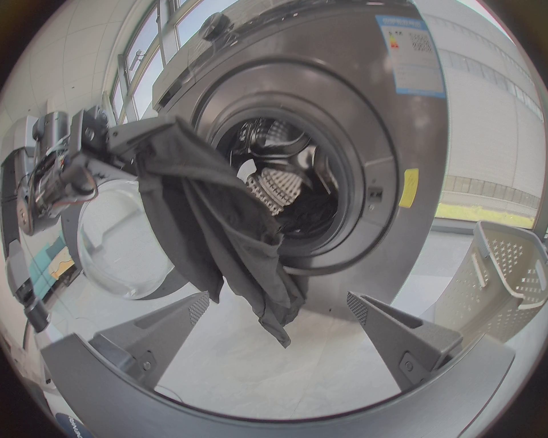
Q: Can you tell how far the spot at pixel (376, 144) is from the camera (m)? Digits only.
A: 0.152
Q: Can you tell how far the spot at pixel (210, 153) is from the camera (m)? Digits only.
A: 0.138
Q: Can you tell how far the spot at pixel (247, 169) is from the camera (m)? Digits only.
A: 0.591
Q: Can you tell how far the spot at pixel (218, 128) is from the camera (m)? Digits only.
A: 0.245
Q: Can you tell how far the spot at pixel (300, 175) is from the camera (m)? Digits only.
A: 0.528
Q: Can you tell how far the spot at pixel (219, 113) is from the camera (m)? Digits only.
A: 0.226
